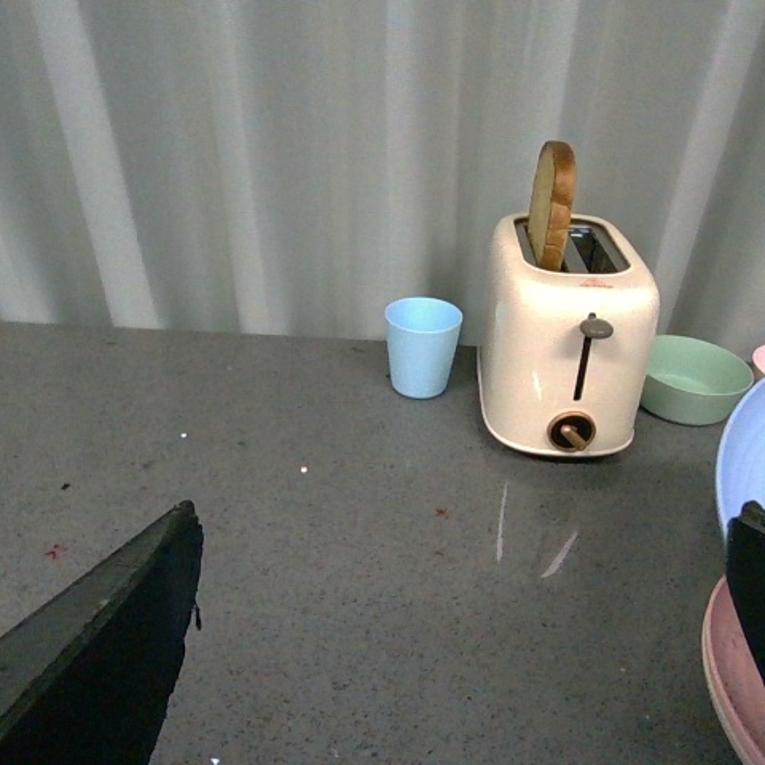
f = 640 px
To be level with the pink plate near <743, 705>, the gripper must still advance 0.141 m.
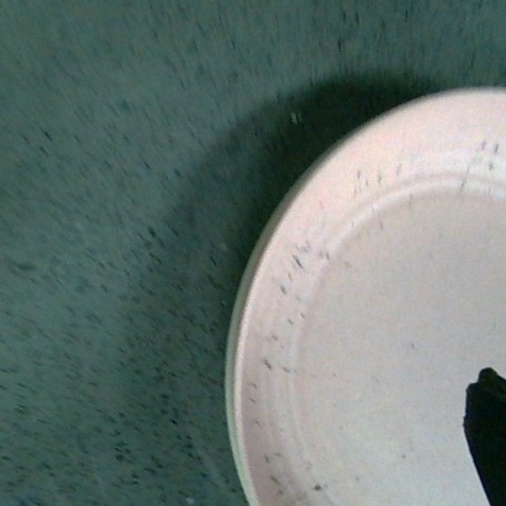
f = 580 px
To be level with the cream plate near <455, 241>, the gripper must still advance 0.157 m.
